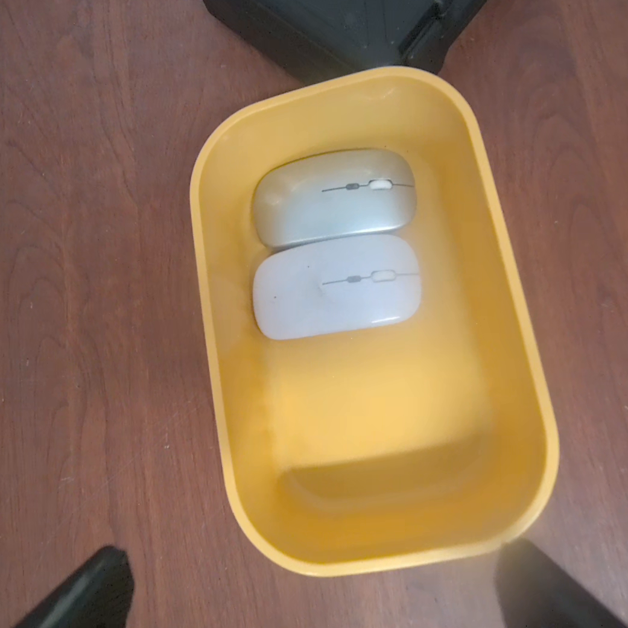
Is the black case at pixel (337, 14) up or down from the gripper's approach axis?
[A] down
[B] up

[B] up

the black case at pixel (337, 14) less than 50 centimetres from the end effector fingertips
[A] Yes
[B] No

[A] Yes

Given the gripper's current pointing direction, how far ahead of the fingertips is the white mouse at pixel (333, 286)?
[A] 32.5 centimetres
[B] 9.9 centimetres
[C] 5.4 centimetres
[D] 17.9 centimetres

[D] 17.9 centimetres

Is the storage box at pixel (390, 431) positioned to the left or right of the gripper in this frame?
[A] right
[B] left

[A] right

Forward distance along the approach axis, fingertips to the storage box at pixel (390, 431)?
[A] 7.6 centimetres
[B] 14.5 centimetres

[B] 14.5 centimetres

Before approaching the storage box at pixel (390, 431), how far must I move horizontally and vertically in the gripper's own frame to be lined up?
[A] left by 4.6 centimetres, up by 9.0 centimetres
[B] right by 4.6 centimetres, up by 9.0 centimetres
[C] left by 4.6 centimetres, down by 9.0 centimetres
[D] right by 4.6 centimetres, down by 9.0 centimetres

[D] right by 4.6 centimetres, down by 9.0 centimetres

